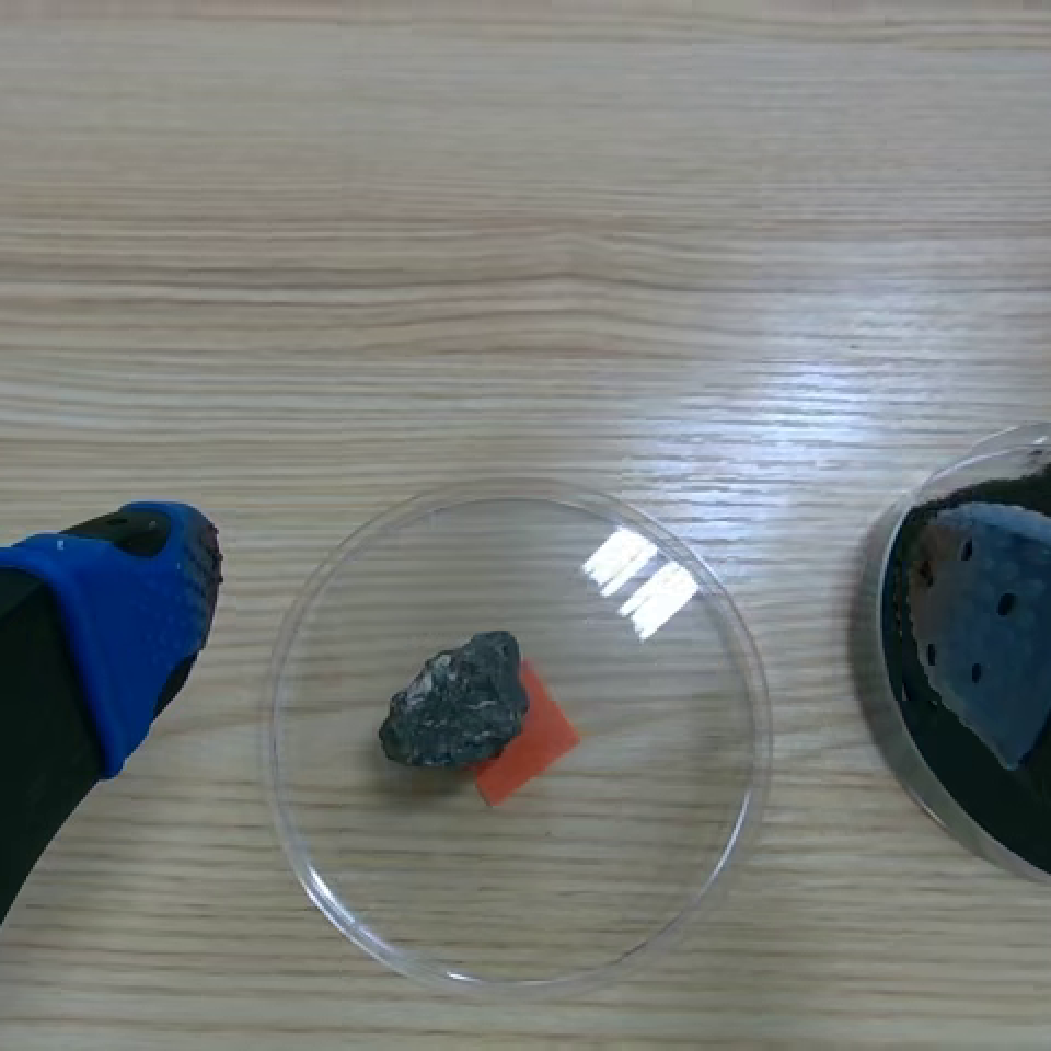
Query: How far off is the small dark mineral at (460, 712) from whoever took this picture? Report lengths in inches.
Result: approximately 6 in
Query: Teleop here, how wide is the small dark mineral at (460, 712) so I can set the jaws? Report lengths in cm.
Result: approximately 3 cm
